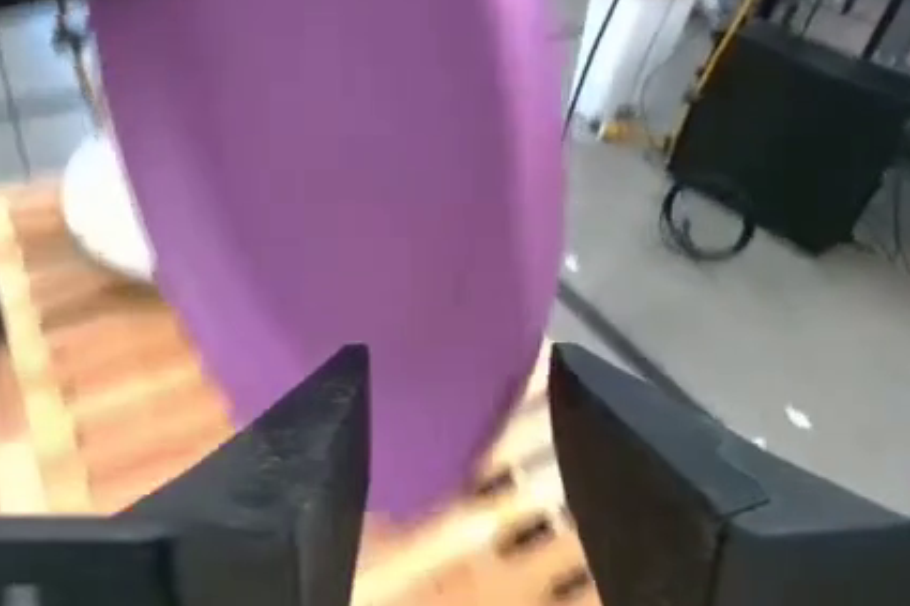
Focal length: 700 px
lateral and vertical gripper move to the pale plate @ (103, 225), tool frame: 18.4 cm to the left, 7.1 cm down
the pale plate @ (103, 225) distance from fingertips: 34.7 cm
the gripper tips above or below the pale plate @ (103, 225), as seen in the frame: below
